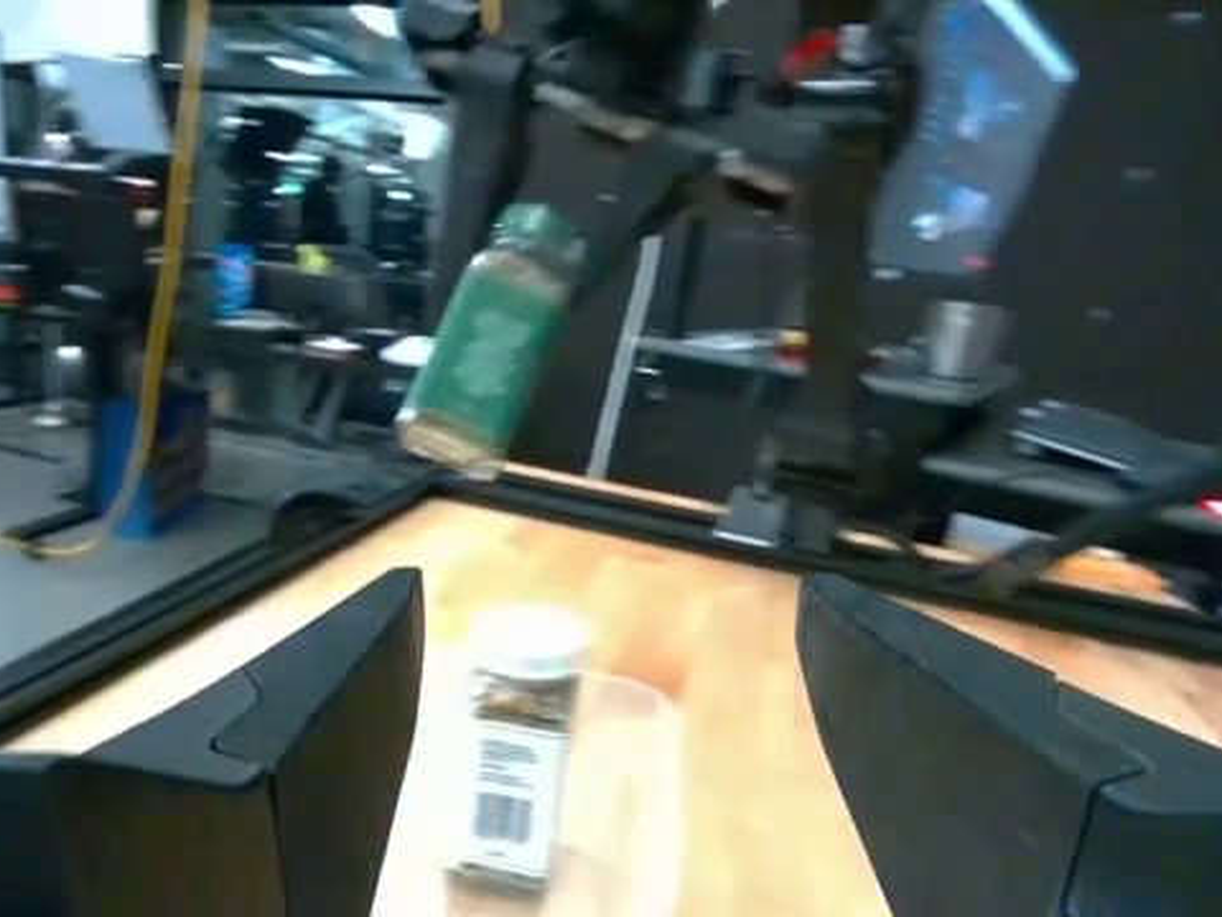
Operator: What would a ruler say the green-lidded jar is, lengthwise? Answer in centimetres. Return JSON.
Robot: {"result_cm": 11.2}
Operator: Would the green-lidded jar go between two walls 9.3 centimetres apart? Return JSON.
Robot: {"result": true}
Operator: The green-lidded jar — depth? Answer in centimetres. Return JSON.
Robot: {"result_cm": 32.7}
